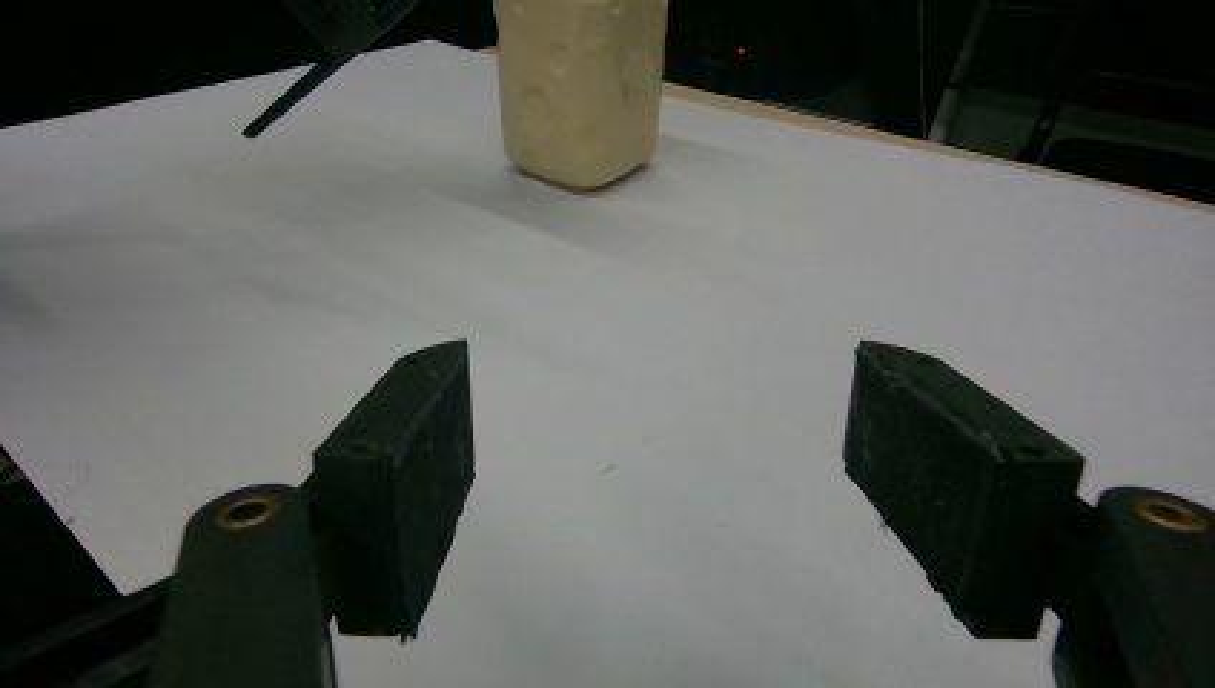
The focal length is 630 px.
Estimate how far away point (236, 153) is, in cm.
42.6
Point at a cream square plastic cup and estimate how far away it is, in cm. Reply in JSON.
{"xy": [580, 47], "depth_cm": 32.6}
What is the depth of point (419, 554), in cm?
7.5
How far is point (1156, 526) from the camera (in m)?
0.06
